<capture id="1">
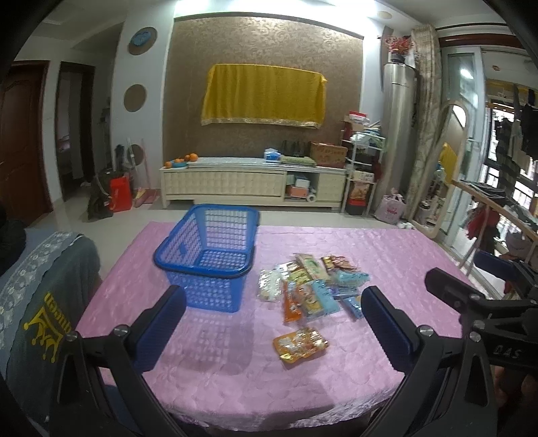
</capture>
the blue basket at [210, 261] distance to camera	1.6 feet
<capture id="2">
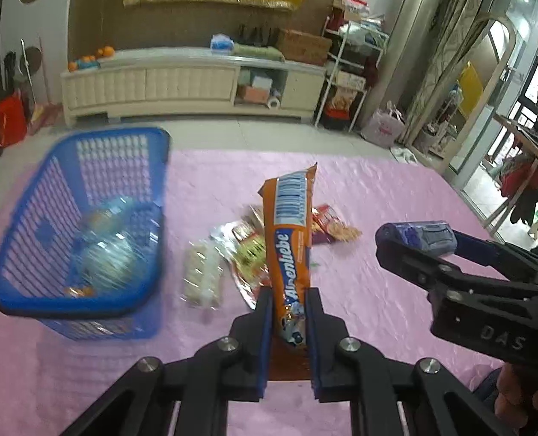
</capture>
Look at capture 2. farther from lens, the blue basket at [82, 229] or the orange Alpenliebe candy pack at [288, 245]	the blue basket
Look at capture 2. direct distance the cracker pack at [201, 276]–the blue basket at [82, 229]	0.6 feet
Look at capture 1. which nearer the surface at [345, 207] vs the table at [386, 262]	the table at [386, 262]
